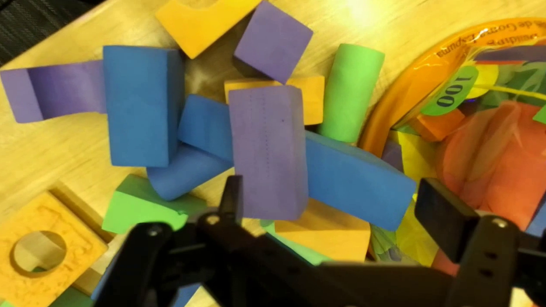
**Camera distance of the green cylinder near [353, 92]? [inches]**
10in

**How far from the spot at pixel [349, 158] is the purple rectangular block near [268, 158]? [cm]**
6cm

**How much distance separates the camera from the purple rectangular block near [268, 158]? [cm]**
18cm

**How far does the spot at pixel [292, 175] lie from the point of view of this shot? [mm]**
179mm

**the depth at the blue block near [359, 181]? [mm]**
203mm

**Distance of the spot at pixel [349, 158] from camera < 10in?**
yes

